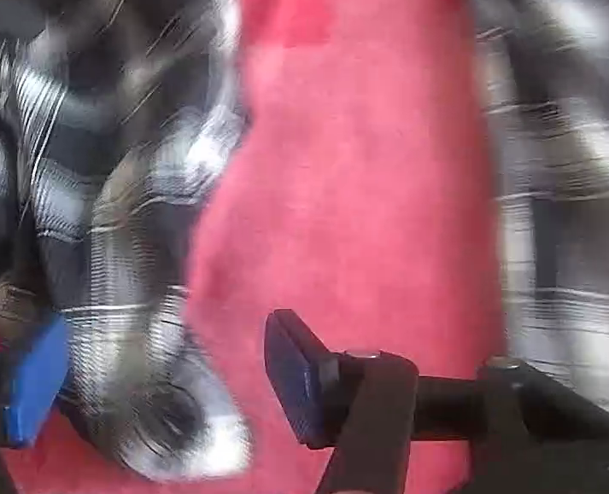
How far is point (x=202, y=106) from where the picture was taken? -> 19.0 cm
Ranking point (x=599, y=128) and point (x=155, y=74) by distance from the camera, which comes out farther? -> point (x=155, y=74)
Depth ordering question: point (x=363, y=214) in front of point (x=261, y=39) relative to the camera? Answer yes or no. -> yes
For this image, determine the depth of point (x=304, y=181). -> 18.6 cm
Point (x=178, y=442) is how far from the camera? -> 15.7 cm
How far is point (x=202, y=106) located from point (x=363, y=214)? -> 6.0 cm
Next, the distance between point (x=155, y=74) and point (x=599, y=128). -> 14.0 cm
